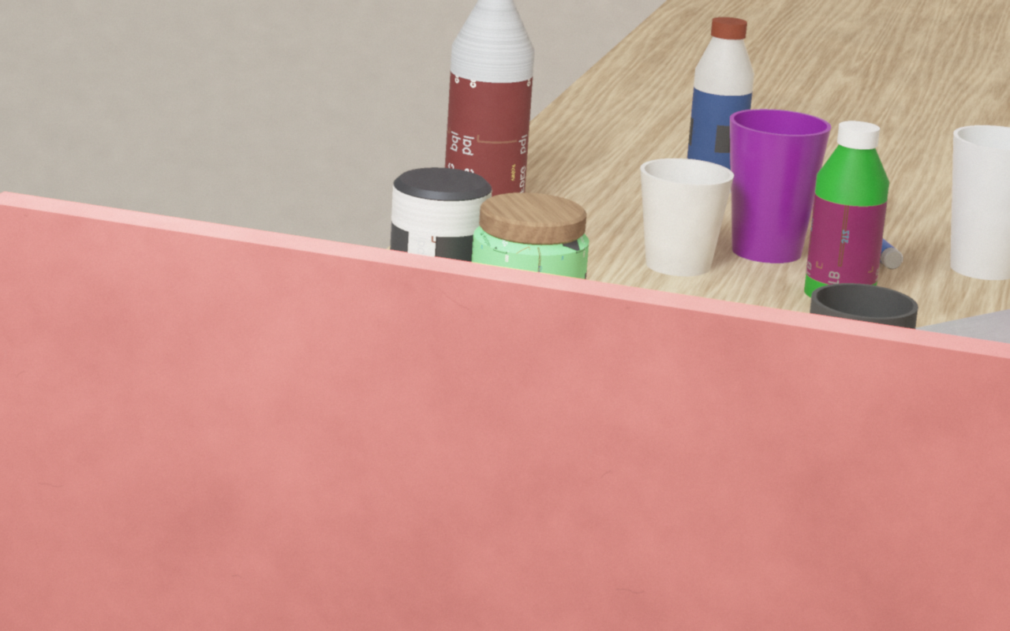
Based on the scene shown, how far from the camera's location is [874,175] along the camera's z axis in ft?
5.642

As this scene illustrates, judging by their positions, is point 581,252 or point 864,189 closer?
point 581,252

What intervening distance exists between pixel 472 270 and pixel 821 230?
0.672m

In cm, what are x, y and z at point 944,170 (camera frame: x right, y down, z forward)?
(39.8, -13.1, 211.9)

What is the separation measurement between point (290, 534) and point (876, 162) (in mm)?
702

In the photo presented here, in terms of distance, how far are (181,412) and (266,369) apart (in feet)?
0.176

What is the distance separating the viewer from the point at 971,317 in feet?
5.585

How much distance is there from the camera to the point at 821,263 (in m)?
1.742

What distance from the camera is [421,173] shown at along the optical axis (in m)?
1.569

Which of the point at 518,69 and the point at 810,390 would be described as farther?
the point at 518,69

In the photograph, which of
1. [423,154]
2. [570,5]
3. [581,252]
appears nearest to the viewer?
[581,252]

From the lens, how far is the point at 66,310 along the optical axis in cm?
117.3

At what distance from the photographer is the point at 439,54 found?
5207 millimetres

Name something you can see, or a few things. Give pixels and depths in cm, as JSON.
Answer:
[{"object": "bottle", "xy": [720, 91], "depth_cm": 197.5}]

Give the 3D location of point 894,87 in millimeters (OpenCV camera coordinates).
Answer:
(401, -235, 2408)

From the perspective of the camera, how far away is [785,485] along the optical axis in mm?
1096

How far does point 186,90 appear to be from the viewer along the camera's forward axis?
4774mm

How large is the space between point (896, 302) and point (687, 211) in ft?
0.894
